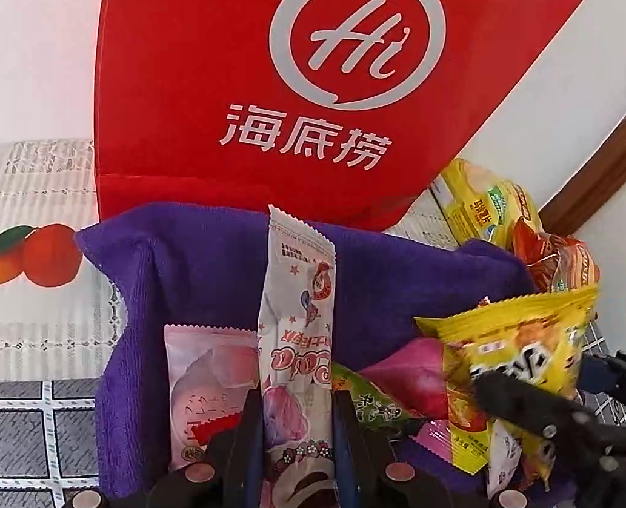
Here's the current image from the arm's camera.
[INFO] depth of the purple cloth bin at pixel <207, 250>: 210 millimeters
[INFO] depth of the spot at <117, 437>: 121 millimeters
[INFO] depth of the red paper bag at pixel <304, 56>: 154 millimeters
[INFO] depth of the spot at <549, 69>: 339 millimeters
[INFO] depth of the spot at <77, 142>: 253 millimeters
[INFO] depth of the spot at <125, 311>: 188 millimeters
